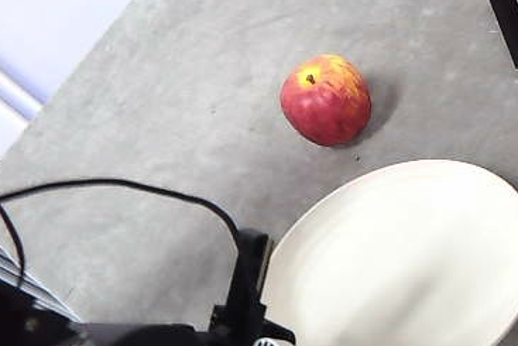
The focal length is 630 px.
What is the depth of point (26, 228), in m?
0.749
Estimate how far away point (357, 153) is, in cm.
54.7
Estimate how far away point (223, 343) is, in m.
0.270
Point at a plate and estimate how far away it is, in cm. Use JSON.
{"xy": [400, 280], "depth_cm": 44.8}
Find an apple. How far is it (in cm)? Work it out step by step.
Pixel: (325, 100)
Edges: (296, 69), (359, 132)
Apparent span = sqrt((359 - 296)^2 + (132 - 69)^2) = 89 px
Physical span ≈ 7.5 cm
Distance from the camera = focal length * physical span / apparent span = 630 * 7.5 / 89 = 53.1 cm
